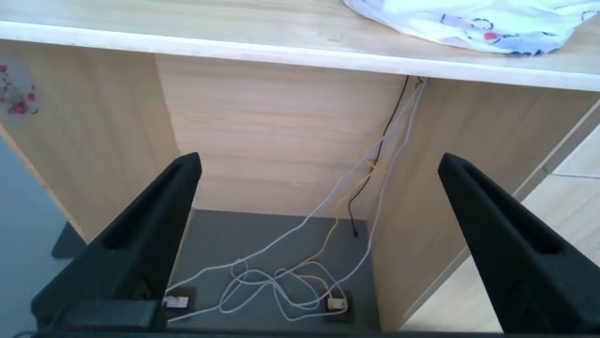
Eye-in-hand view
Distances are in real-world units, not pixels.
Measure the straight-line distance from pixel column 128, row 157 to pixel column 379, row 127.
=> about 72.4 cm
What depth would a depth sensor at the camera report for pixel column 311, row 137?
=> about 104.4 cm
How far into the scene is pixel column 128, row 157, counting from the camera?
=> about 76.5 cm
Depth estimate for pixel column 370, row 22, please.
=> about 39.9 cm
